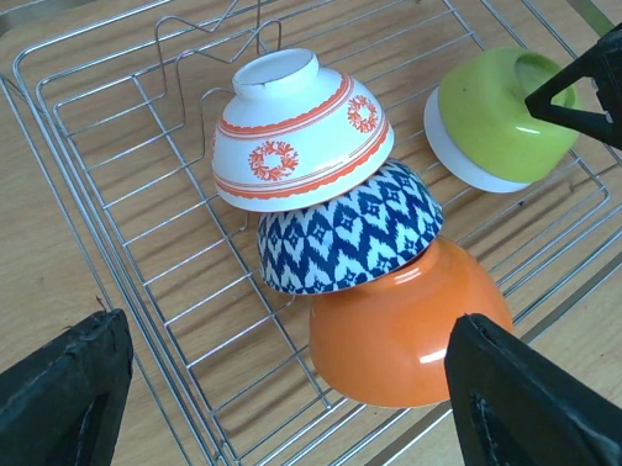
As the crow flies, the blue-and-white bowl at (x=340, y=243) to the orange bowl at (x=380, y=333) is 0.048 meters.
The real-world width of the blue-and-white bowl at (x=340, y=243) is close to 0.045 meters.
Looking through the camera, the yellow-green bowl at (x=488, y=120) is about 0.342 meters away.
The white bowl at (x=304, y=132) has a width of 0.096 meters.
